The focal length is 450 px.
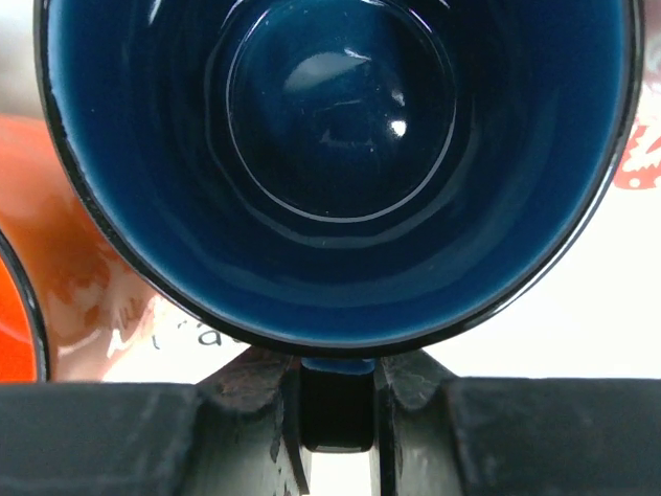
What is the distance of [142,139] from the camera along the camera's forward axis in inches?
3.91

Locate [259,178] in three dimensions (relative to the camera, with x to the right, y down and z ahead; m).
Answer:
(-0.022, -0.022, 0.146)

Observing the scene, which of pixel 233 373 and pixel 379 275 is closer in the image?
pixel 233 373

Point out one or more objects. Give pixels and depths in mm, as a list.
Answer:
- strawberry tray (592, 311): 160 mm
- navy mug (340, 153): 146 mm

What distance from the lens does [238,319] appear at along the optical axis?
0.081m

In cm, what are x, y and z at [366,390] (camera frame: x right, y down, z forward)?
(0.6, 2.3, 7.4)

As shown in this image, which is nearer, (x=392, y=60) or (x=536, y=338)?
(x=392, y=60)

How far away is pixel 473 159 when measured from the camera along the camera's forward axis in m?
0.124

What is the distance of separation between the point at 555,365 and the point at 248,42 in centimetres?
15.4

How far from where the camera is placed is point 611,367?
0.539 feet

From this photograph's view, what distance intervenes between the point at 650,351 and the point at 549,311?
1.66 inches

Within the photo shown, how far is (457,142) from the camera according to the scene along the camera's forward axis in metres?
0.134

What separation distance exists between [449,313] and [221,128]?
9.1 cm

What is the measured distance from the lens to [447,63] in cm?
13.2

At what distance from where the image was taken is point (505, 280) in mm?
77

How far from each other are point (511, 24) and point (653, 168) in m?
0.085

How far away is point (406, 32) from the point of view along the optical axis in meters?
0.134
